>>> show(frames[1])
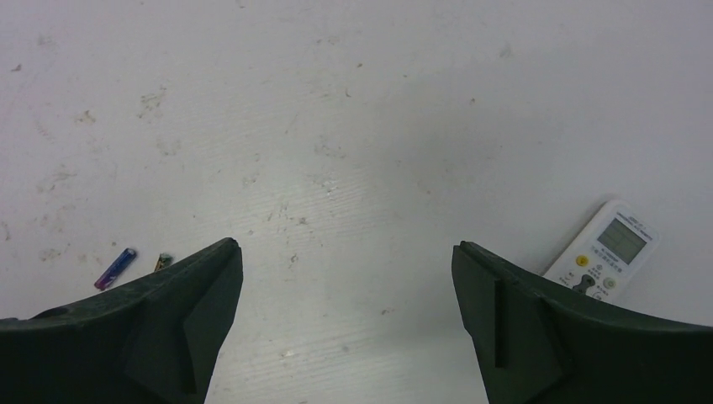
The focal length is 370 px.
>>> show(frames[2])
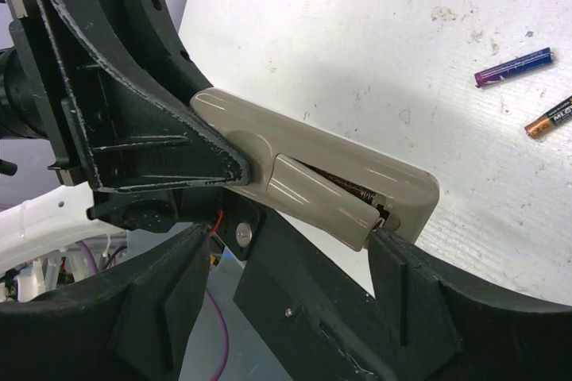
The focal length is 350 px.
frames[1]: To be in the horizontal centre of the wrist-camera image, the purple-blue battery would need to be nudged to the right.
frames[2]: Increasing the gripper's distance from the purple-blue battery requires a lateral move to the left.
